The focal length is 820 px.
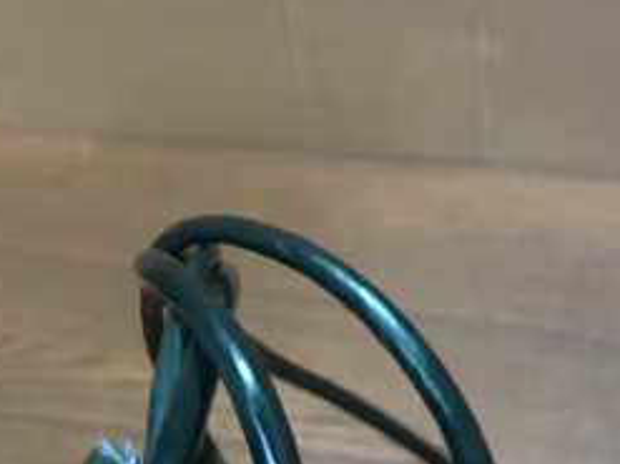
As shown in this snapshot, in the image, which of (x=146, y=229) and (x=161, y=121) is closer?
(x=146, y=229)

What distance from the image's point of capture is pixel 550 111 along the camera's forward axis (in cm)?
62.1

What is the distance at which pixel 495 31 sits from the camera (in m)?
0.593

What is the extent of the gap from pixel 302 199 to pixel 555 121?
199 mm

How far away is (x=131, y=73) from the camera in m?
0.737

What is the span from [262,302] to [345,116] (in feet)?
0.599

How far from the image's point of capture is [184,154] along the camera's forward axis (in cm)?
75.6

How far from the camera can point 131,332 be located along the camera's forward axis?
0.598 metres

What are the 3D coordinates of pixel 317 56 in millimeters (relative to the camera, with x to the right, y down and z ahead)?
(4, -141, 654)

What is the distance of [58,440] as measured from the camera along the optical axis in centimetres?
53.5

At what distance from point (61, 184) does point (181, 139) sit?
0.405ft

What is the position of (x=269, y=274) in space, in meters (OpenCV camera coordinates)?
(-0.033, 0.032, 0.620)

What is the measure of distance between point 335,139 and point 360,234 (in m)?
0.108

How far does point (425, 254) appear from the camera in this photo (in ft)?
2.004

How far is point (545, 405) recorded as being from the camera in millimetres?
506

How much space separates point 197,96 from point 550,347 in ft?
1.207

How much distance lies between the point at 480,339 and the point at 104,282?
0.289 meters

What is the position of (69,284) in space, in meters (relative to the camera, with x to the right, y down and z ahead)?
(-0.197, 0.043, 0.646)

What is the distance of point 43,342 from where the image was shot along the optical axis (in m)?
0.605
